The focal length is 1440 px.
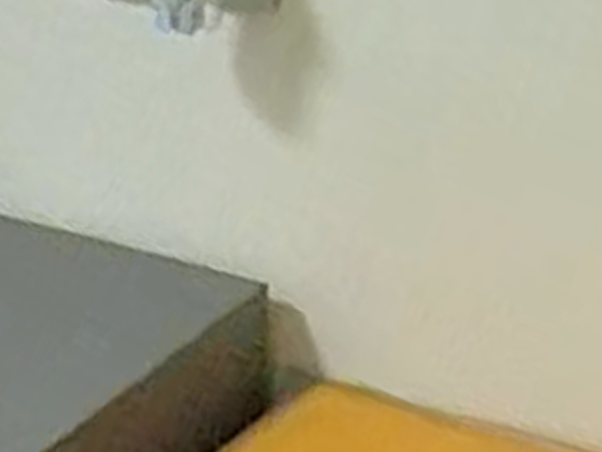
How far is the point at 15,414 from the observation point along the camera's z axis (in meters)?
1.20

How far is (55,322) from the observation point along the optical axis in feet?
3.92

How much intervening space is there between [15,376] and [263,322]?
28.7 cm

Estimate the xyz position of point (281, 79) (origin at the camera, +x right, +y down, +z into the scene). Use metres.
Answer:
(-0.013, -0.101, 0.995)

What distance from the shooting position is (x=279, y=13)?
0.98 m

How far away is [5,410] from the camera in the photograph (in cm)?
119.5

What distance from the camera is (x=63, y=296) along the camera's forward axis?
1.19 m

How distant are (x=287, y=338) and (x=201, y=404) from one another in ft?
0.33

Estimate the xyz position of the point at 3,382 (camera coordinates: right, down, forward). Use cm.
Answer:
(-24.3, 12.8, 119.1)

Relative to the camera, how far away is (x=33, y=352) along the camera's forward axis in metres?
1.19

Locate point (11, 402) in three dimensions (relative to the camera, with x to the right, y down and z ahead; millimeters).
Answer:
(-238, 145, 1196)

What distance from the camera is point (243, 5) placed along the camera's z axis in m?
0.96

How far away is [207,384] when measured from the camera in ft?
3.11

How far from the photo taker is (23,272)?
1174mm
